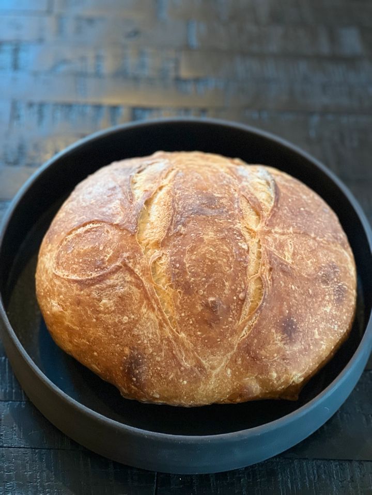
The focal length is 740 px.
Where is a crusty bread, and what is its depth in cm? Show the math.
Location: (196, 280)
Edge pixels: (39, 262), (354, 296)
Span in the image = √((354 - 39)² + (296 - 262)²) = 317 px
Actual span ≈ 22.5 cm
Distance = focal length × actual span / span in the image = 740 × 22.5 / 317 = 52.5 cm
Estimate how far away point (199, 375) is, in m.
0.506
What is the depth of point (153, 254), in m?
0.526
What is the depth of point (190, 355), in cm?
50.7
